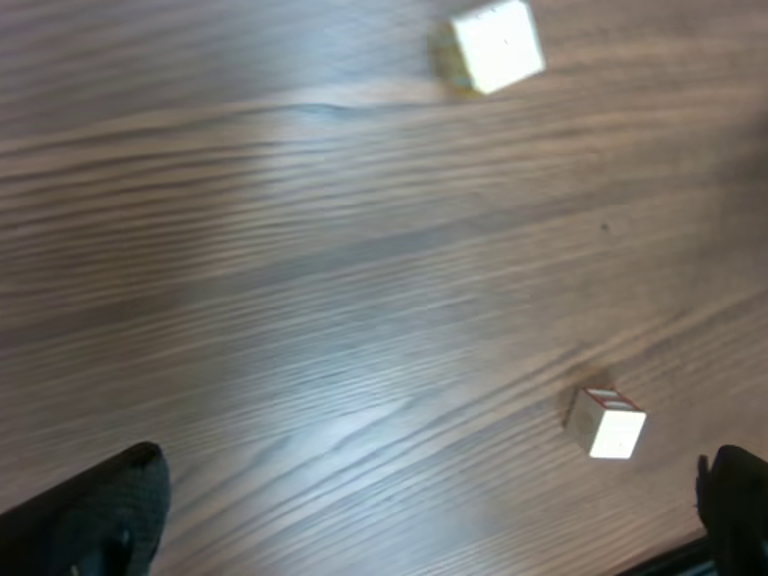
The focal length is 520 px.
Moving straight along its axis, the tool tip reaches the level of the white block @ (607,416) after 16.4 centimeters.
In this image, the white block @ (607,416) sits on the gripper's right.
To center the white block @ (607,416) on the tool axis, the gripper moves 10.2 centimeters to the right and 12.4 centimeters down.
